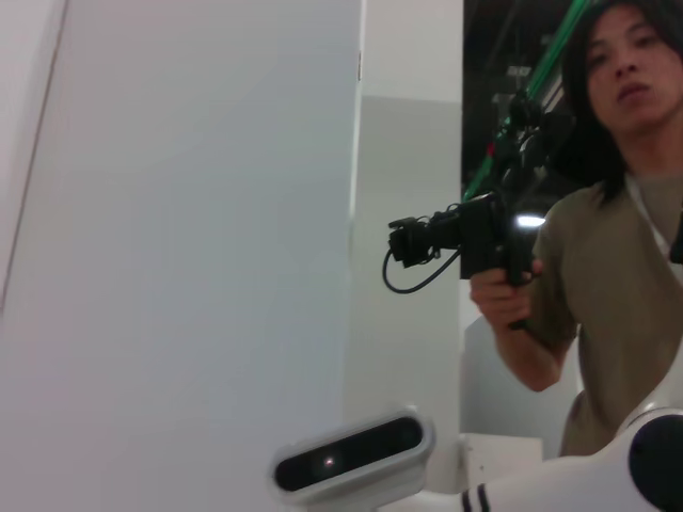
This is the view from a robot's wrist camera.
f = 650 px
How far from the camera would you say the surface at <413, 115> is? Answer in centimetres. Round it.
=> 194
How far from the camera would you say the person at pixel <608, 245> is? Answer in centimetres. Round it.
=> 104
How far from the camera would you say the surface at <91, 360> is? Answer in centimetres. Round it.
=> 71
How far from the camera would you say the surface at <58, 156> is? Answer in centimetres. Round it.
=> 77
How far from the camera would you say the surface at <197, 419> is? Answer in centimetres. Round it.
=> 70
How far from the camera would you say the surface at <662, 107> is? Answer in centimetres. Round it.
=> 96
